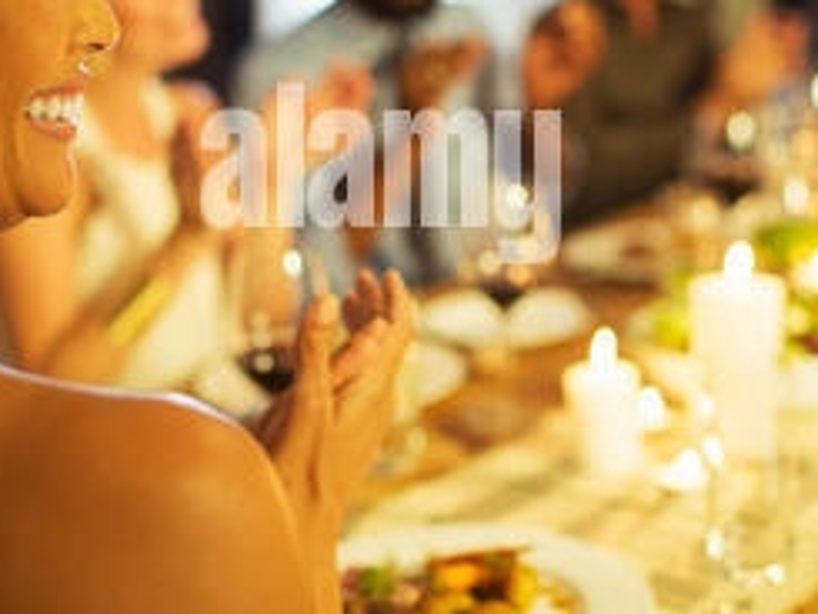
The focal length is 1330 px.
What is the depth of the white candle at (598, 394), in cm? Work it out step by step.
Opposite edges: (600, 327), (606, 478)
Physical size ≈ 14.6 cm
Size in pixels = √((606 - 600)² + (478 - 327)²) = 151 px
Distance from the camera = focal length × physical size / size in pixels = 1330 × 14.6 / 151 = 128.6 cm
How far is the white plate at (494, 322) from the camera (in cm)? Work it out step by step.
Opposite edges: (419, 322), (592, 318)
Physical size ≈ 23.9 cm
Size in pixels = √((592 - 419)² + (322 - 318)²) = 173 px
Distance from the camera = focal length × physical size / size in pixels = 1330 × 23.9 / 173 = 183.7 cm
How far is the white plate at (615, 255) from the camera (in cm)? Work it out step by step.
Opposite edges: (561, 246), (672, 252)
Physical size ≈ 18.8 cm
Size in pixels = √((672 - 561)² + (252 - 246)²) = 111 px
Distance from the camera = focal length × physical size / size in pixels = 1330 × 18.8 / 111 = 225.3 cm
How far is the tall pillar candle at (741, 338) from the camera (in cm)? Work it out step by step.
Opposite edges: (736, 243), (736, 459)
Physical size ≈ 20.2 cm
Size in pixels = 459 - 243 = 216 px
Distance from the camera = focal length × physical size / size in pixels = 1330 × 20.2 / 216 = 124.4 cm
